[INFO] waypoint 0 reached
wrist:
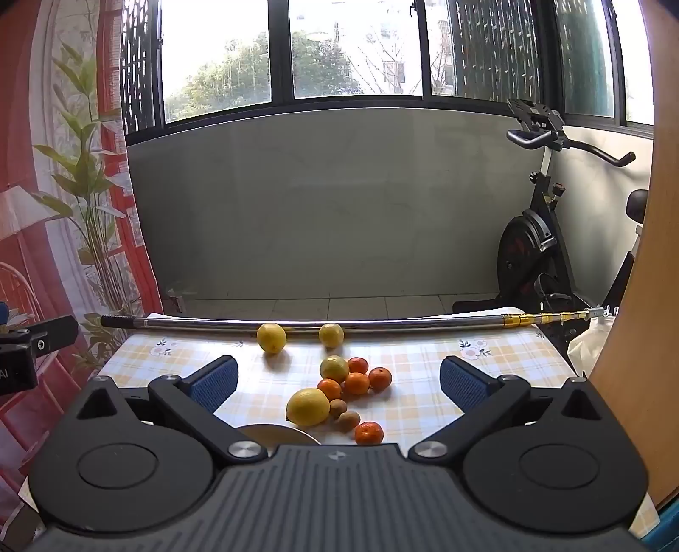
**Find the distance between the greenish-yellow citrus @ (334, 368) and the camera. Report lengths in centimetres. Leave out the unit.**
48.6

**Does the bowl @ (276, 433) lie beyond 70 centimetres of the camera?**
no

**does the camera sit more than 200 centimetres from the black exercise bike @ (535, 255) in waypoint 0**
no

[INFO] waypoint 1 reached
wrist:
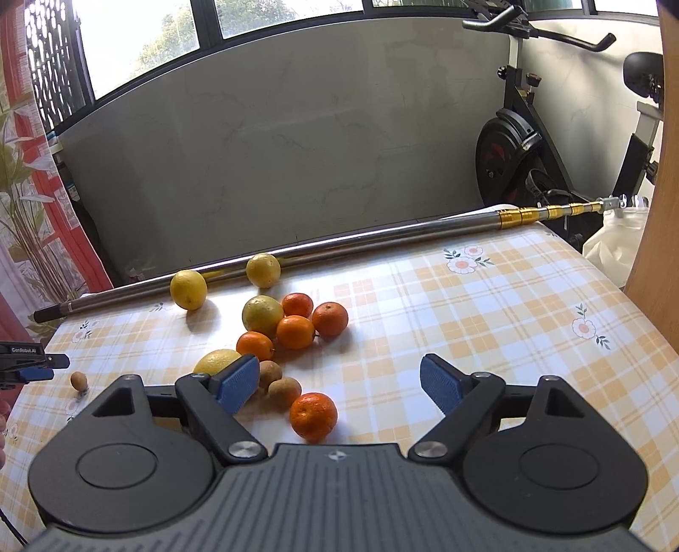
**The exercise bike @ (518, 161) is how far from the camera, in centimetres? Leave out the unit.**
89.7

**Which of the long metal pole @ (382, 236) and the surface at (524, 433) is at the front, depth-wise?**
surface at (524, 433)

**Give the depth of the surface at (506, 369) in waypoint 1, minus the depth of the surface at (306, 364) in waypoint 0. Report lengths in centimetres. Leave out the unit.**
-30.1

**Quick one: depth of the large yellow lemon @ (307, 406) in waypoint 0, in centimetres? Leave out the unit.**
40.8

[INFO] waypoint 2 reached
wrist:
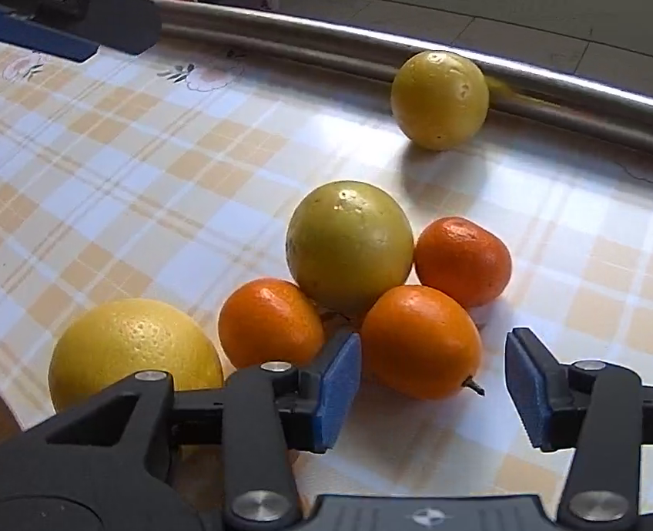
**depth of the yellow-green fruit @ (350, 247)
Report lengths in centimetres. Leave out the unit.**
19.0

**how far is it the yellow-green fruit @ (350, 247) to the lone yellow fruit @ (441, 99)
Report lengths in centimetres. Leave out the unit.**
9.8

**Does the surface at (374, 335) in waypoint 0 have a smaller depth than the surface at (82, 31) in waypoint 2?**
no

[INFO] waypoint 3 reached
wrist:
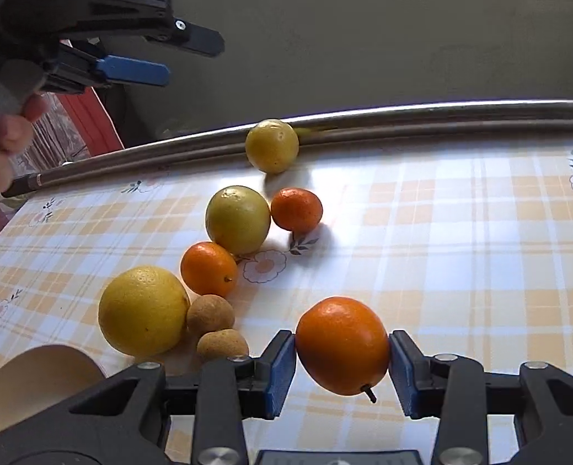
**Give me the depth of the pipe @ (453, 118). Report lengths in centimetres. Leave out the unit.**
31.1

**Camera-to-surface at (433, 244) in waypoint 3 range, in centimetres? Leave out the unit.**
24.0

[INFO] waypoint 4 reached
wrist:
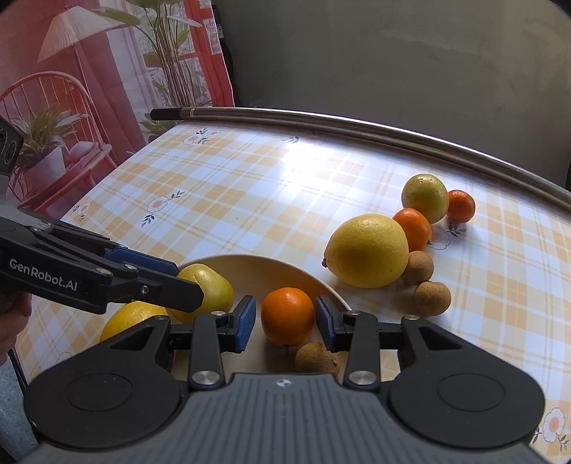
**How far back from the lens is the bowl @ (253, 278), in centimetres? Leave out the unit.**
20.3

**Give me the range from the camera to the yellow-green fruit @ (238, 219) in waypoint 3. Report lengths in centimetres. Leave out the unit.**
26.8

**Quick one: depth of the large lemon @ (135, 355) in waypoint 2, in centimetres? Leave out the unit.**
16.2

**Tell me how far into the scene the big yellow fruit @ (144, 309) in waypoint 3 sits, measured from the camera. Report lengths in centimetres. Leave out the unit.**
22.1

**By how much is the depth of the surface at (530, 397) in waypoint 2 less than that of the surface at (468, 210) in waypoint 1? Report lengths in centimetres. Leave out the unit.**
138.0

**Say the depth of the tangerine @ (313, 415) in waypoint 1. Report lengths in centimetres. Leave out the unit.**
22.7

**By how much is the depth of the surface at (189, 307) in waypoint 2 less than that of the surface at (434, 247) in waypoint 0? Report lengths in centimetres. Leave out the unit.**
133.3

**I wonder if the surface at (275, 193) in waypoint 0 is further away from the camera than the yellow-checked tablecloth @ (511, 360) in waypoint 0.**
yes

